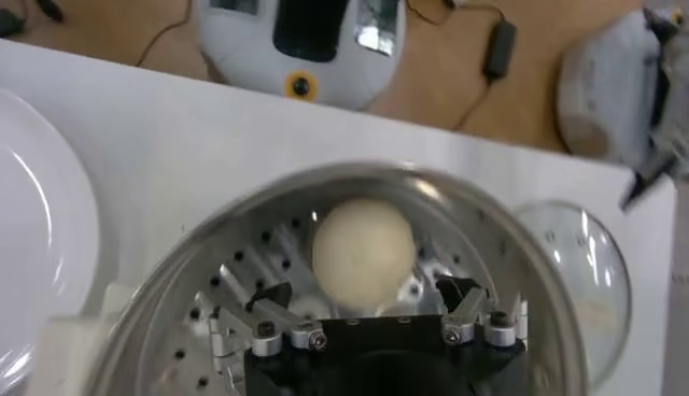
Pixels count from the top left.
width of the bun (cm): 6.8
